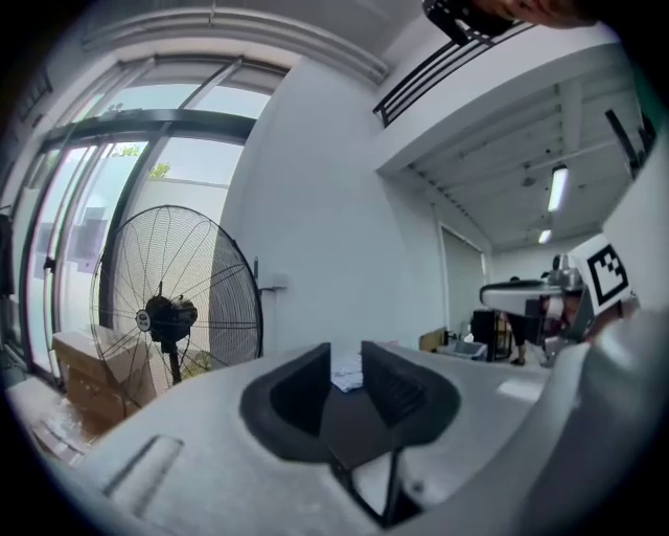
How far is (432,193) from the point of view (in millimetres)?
1879

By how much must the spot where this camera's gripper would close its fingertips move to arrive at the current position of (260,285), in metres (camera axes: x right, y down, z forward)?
(-0.443, 0.062, 0.690)

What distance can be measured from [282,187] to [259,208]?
0.215 metres

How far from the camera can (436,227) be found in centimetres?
190.6

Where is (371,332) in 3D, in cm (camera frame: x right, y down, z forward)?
(23.7, 52.3, 113.6)

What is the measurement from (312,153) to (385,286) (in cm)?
122.3

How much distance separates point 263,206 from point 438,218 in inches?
84.56

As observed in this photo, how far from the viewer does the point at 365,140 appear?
142.5cm

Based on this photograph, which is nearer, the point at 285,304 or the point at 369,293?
the point at 285,304

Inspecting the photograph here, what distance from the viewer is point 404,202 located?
5.187 ft

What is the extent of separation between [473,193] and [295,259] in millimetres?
2662

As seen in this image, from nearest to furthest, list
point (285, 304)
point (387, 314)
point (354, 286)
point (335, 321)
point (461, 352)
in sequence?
point (285, 304) → point (335, 321) → point (354, 286) → point (387, 314) → point (461, 352)

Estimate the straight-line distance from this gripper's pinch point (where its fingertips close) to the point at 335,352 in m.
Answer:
1.009

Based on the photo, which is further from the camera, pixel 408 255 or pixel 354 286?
pixel 408 255

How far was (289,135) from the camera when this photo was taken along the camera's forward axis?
3.258 feet

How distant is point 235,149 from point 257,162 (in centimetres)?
56.7

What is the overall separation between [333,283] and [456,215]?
2645 mm

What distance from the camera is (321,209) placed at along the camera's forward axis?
1.058 meters

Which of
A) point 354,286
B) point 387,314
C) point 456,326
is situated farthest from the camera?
point 456,326

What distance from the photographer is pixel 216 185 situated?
975mm

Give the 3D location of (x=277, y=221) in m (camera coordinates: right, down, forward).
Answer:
(-0.381, -0.258, 0.897)

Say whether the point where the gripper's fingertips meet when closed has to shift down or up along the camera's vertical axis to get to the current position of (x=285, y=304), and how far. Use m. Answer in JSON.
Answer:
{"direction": "down", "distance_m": 0.177}

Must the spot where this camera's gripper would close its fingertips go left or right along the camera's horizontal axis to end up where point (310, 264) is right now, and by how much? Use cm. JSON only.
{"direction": "left", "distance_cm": 19.3}

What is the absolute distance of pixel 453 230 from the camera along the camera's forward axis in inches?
90.73

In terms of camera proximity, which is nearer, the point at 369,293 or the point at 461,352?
the point at 369,293

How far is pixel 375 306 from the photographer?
1190 mm

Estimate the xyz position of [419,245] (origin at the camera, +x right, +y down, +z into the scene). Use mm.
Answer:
(865, -203, 1615)
